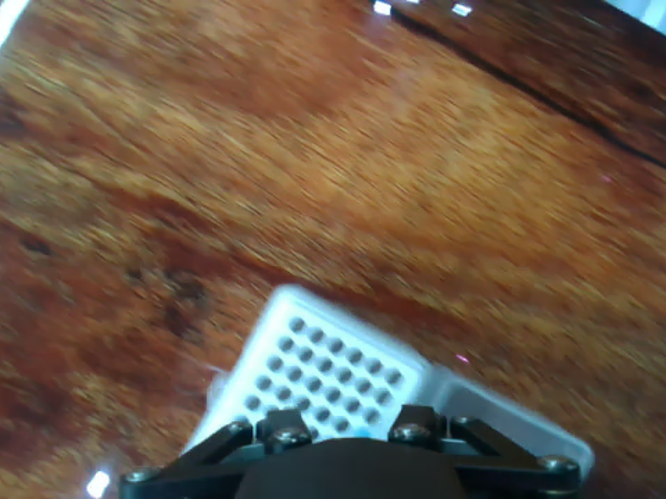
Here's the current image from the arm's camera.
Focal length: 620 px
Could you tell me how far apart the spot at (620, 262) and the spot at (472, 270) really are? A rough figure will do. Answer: 8 centimetres.
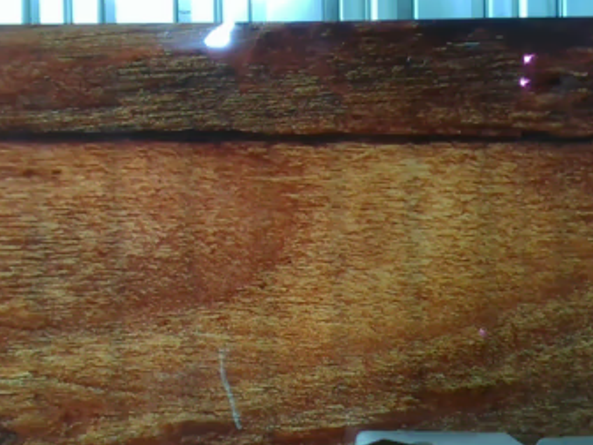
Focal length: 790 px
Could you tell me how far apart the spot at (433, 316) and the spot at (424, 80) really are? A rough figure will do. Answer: 13 centimetres.
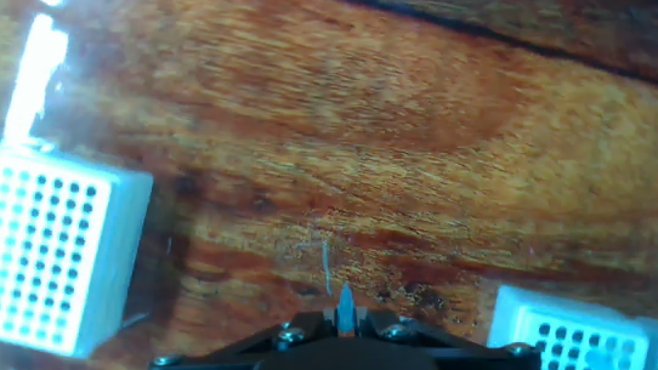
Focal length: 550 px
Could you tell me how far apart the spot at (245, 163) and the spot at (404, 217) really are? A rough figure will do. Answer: 12 centimetres.
